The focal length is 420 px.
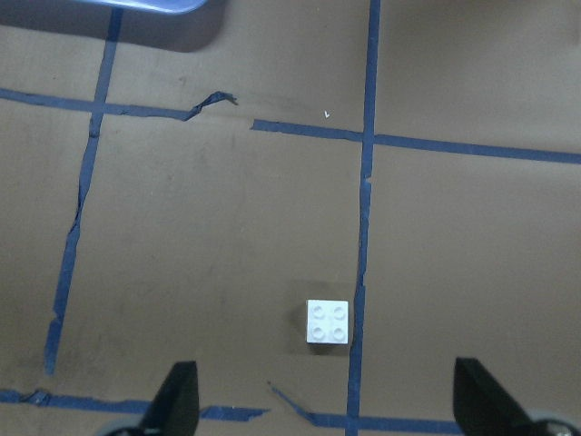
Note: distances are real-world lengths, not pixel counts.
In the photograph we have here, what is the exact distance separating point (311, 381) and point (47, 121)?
31.1 centimetres

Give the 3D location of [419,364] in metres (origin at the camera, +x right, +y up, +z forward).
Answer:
(0.104, -0.120, 0.345)

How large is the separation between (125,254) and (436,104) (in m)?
0.305

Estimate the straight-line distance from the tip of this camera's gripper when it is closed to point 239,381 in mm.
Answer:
194

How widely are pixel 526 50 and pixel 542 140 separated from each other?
3.65 inches

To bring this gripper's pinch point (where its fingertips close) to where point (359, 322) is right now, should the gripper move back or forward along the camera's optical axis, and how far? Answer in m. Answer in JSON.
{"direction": "forward", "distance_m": 0.187}

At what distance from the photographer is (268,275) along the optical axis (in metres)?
0.350

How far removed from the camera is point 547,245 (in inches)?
14.67

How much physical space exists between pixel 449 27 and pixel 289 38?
157mm

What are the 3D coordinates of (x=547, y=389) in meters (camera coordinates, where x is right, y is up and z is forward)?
(0.212, -0.142, 0.348)

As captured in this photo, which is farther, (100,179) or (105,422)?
(100,179)

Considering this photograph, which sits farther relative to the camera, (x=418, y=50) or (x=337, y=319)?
(x=418, y=50)

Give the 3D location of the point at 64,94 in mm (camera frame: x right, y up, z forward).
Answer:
(-199, 107, 367)

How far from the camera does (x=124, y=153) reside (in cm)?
36.2

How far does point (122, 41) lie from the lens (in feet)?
1.247

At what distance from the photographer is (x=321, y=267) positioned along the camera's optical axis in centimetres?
35.5

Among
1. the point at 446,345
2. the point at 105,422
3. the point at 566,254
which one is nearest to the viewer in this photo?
the point at 105,422

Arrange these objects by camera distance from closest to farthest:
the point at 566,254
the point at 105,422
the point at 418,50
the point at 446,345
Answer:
the point at 105,422 → the point at 446,345 → the point at 566,254 → the point at 418,50

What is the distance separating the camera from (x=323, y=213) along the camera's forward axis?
364 mm

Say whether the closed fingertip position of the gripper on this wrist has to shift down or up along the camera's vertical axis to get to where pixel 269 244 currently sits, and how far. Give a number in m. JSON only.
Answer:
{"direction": "up", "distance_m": 0.035}

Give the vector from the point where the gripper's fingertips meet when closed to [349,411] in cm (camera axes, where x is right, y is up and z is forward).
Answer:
(3.3, -9.5, 17.3)

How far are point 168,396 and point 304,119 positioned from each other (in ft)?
0.975

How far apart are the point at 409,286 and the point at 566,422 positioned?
168mm

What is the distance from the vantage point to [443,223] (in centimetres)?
37.0

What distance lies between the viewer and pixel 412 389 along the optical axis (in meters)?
0.340

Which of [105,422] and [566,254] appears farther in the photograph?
[566,254]

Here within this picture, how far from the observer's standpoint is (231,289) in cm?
34.6
